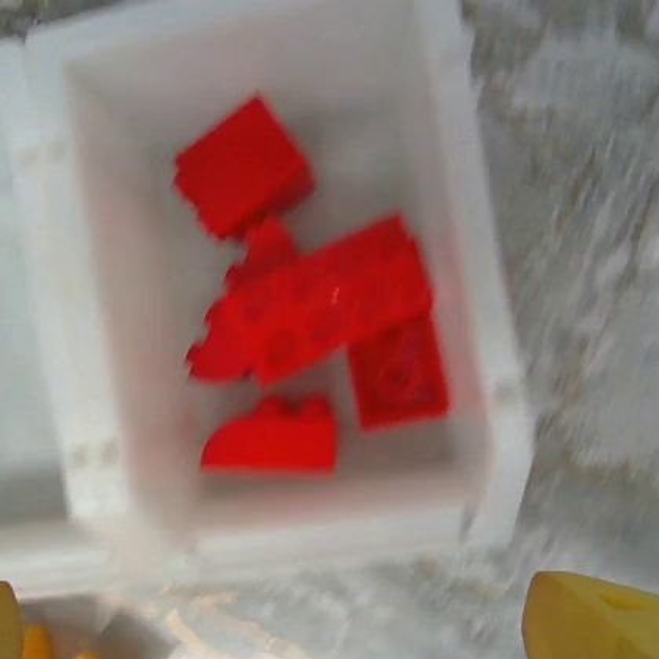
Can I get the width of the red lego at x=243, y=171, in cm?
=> 4.0
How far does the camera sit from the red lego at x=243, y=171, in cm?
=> 21.0
